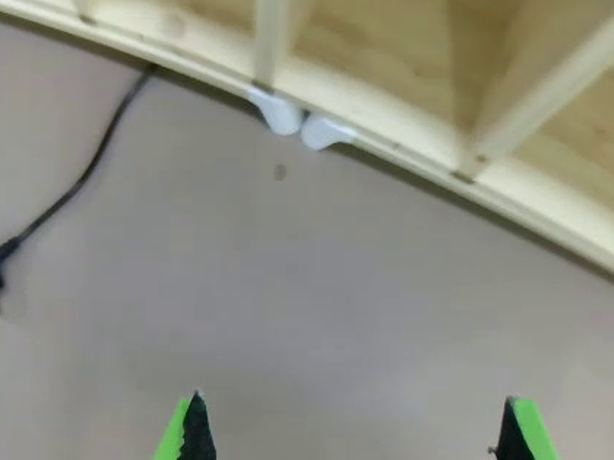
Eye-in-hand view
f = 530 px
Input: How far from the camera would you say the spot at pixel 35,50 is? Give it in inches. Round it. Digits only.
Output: 20
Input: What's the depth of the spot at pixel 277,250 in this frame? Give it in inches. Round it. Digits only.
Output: 19
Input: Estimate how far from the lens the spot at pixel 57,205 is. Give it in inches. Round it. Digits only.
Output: 18
